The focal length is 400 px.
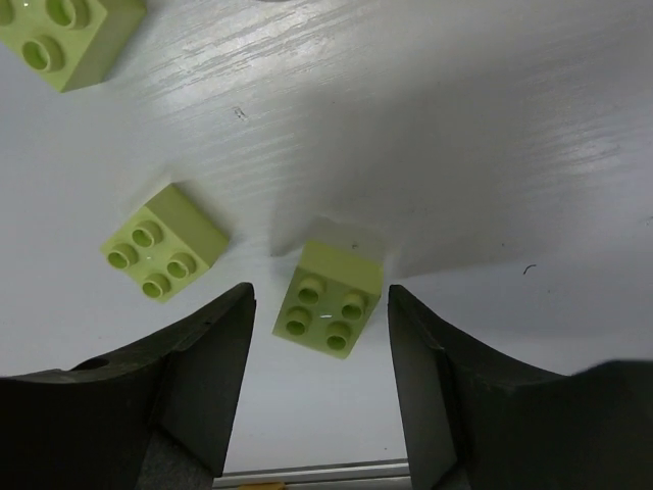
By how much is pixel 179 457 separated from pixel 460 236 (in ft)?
0.36

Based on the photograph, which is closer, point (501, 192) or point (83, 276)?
point (501, 192)

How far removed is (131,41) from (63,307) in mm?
135

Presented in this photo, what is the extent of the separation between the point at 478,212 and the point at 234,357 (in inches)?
3.69

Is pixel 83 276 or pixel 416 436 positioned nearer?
pixel 416 436

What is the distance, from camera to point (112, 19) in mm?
110

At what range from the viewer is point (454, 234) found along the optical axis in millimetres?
144

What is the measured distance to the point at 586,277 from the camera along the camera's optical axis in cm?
14.6

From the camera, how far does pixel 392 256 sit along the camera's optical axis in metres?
0.15

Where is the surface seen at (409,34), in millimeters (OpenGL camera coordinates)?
(21, 60, -114)

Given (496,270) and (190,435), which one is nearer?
(190,435)

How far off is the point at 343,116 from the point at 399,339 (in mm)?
72

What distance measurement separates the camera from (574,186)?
0.13 meters

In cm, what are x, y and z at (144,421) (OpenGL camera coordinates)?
(-3.2, -3.0, -6.7)

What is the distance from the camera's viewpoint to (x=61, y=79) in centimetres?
11.6

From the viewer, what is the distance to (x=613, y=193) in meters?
0.13

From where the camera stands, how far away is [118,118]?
139 mm

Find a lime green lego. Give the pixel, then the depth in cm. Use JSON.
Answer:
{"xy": [329, 298], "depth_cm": 14.3}
